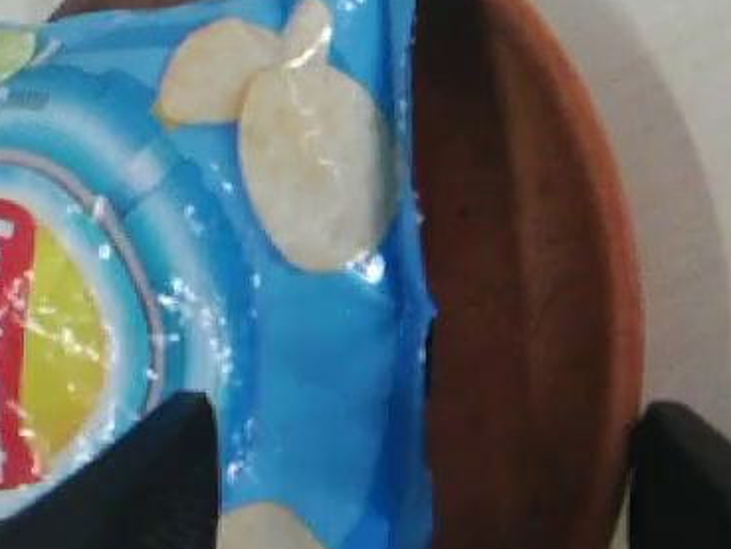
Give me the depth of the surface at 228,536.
126 mm
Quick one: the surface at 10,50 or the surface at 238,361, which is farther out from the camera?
the surface at 10,50
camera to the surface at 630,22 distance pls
137 mm
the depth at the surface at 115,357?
131 mm
